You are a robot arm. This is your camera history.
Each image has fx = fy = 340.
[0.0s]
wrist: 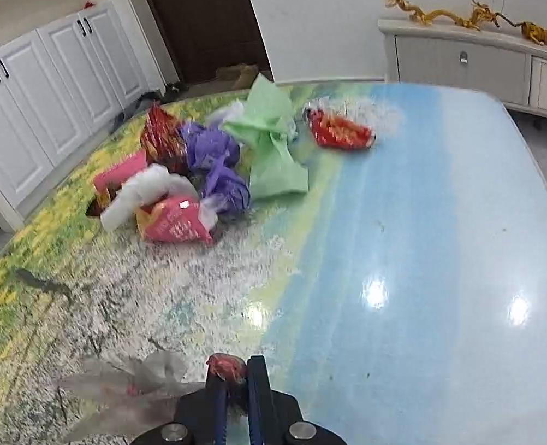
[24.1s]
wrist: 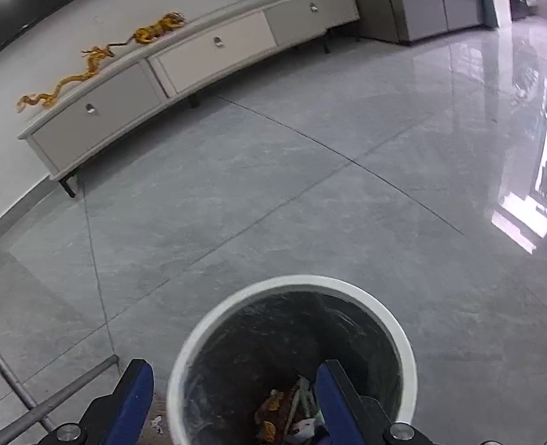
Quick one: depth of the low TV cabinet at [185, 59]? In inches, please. The range from the camera to the low TV cabinet at [185, 59] is 53.8in.
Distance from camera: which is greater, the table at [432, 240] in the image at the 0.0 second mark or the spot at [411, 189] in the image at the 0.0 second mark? Of the table at [432, 240] in the image at the 0.0 second mark and the spot at [411, 189] in the image at the 0.0 second mark, the more remote from the camera is the spot at [411, 189] in the image at the 0.0 second mark.
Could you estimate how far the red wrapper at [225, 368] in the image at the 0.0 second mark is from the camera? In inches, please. The camera's distance to the red wrapper at [225, 368] in the image at the 0.0 second mark comes out to 4.2in.
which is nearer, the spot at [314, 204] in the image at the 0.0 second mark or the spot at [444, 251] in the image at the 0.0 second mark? Of the spot at [314, 204] in the image at the 0.0 second mark and the spot at [444, 251] in the image at the 0.0 second mark, nearest the camera position is the spot at [444, 251] in the image at the 0.0 second mark.
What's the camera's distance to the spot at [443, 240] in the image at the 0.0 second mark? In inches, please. The spot at [443, 240] in the image at the 0.0 second mark lies at roughly 7.8in from the camera.
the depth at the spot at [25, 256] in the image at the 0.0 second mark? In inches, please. The spot at [25, 256] in the image at the 0.0 second mark lies at roughly 11.9in from the camera.
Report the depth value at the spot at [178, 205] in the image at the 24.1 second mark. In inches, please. The depth at the spot at [178, 205] in the image at the 24.1 second mark is 40.7in.
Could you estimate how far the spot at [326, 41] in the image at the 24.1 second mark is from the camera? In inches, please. The spot at [326, 41] in the image at the 24.1 second mark lies at roughly 72.3in from the camera.
